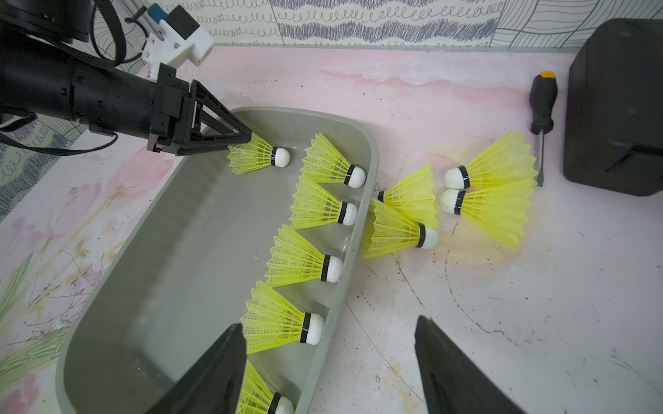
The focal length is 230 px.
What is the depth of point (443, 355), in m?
0.074
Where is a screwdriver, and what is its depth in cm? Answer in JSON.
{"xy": [544, 85], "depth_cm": 29.2}
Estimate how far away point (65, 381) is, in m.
0.212
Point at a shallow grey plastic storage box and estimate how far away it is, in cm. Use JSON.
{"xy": [171, 294], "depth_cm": 29.4}
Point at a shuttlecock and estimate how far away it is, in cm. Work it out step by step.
Position in the image: (328, 167)
Edges: (306, 149), (348, 185)
Size in pixels = √((348 − 306)² + (185 − 149)²) = 55 px
True size ≈ 6.6 cm
Depth = focal length × true size / size in pixels = 230 × 6.6 / 55 = 27.6 cm
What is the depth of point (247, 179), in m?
0.350
